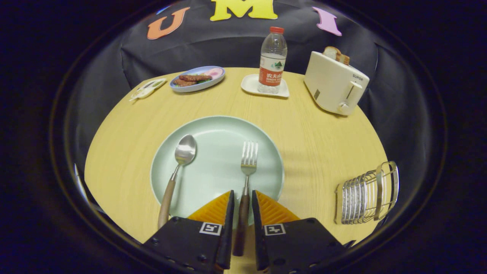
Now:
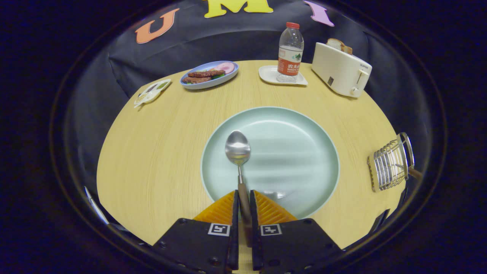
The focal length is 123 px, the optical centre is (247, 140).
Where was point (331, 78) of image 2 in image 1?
[317, 91]
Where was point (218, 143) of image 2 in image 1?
[173, 145]
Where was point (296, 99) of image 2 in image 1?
[269, 111]
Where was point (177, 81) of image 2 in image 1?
[170, 81]
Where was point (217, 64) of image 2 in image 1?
[208, 69]
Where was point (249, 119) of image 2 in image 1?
[207, 126]
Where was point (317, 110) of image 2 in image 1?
[289, 124]
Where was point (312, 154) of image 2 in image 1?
[257, 172]
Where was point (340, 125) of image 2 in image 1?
[312, 143]
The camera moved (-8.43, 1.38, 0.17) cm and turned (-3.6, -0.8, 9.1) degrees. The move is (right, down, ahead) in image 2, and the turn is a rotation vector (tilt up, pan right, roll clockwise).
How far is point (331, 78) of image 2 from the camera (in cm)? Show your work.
Match in image 1: (317, 91)
Lens distortion: too large to triangulate
Estimated depth ~ 25.8 cm
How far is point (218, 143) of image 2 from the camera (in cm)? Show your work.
Match in image 1: (173, 145)
Lens distortion: too large to triangulate
Estimated depth ~ 19.6 cm
